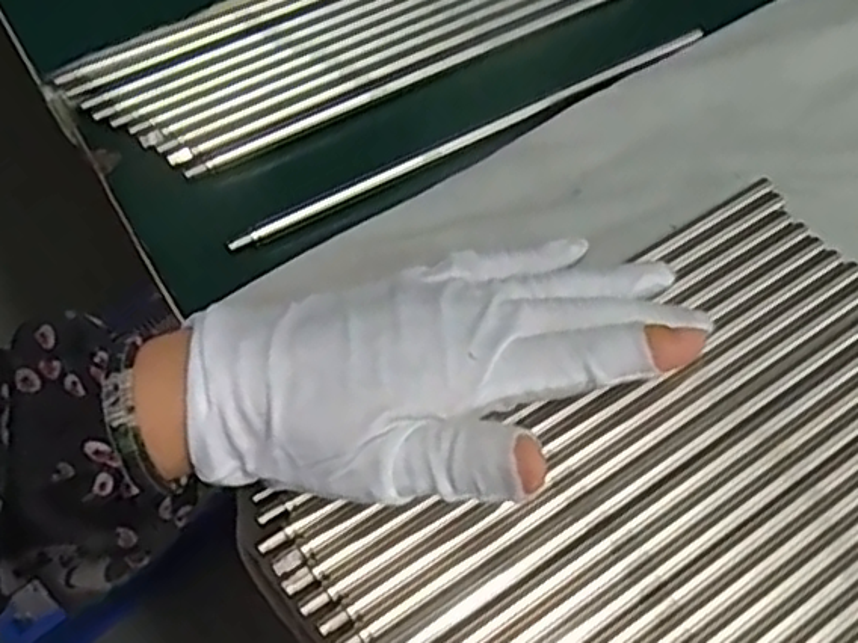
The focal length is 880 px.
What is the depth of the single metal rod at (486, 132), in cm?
36.8
